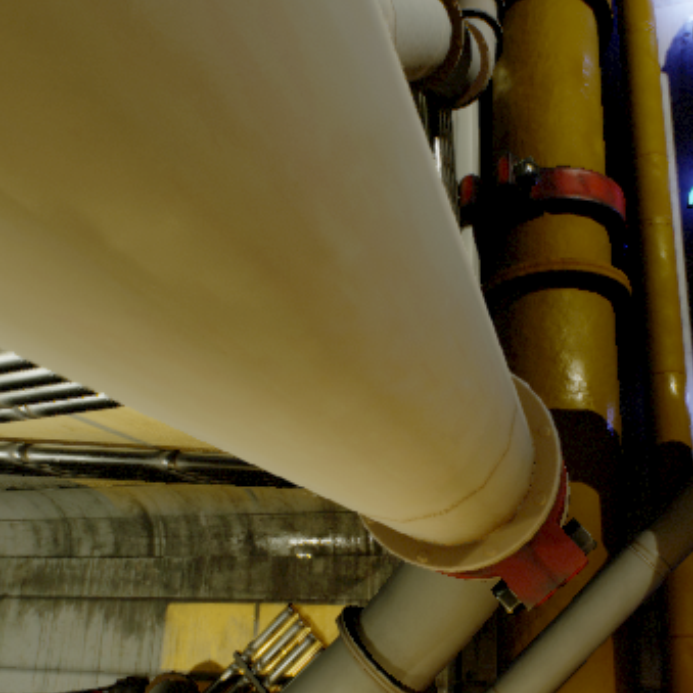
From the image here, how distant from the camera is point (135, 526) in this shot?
4458mm

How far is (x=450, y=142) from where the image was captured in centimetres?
342

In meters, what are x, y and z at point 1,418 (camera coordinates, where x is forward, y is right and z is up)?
(2.35, -1.16, -0.27)

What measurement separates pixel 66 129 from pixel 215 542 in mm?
4159

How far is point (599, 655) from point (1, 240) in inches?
133

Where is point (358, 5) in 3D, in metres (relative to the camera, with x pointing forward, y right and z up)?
(0.55, 0.01, 0.25)

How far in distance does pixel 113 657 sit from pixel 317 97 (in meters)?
4.57

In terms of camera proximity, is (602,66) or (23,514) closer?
(23,514)

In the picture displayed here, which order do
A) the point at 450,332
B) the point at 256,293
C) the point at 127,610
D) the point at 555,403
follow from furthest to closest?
the point at 127,610 > the point at 555,403 > the point at 450,332 > the point at 256,293

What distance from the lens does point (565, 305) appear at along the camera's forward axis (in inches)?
149

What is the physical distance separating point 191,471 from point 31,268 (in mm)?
2824

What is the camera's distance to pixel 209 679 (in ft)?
12.8

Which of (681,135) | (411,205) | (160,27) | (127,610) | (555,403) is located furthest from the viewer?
(681,135)

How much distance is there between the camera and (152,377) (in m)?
0.63

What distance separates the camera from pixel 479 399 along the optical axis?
1.08 meters

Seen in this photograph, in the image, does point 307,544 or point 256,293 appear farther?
point 307,544

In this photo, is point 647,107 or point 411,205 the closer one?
point 411,205

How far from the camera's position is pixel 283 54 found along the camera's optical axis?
0.47 meters

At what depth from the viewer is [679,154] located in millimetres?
4666

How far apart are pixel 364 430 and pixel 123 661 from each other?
13.5 ft

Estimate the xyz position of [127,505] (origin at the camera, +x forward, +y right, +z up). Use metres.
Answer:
(4.42, -1.43, -1.09)

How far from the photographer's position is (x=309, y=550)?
400 cm

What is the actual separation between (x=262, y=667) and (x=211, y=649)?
0.42 m
